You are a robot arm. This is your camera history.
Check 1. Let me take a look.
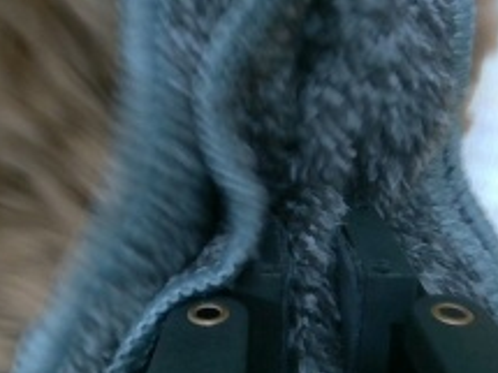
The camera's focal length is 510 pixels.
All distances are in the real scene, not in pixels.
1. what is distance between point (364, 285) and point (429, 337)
about 1.3 centimetres
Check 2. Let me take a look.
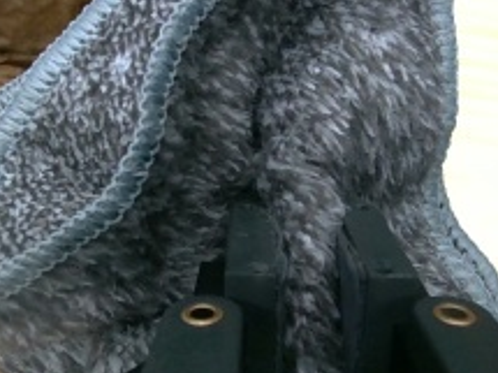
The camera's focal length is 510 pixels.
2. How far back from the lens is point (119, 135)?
about 8.9 centimetres
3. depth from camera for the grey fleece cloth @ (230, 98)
about 9.5 centimetres
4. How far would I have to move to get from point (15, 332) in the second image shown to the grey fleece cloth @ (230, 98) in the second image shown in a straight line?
about 6.0 centimetres
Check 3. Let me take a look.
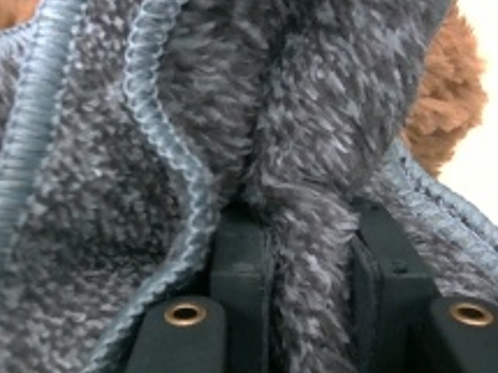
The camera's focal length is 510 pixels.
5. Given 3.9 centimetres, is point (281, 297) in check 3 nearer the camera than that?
no
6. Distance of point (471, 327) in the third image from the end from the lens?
about 6.8 centimetres
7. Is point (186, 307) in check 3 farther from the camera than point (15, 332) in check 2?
no
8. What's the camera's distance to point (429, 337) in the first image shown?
about 6.6 centimetres
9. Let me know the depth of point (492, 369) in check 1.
about 6.0 centimetres
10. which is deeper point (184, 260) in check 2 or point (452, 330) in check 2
point (184, 260) in check 2
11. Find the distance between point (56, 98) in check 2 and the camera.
about 9.2 centimetres
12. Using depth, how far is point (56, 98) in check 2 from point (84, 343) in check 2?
about 4.6 centimetres
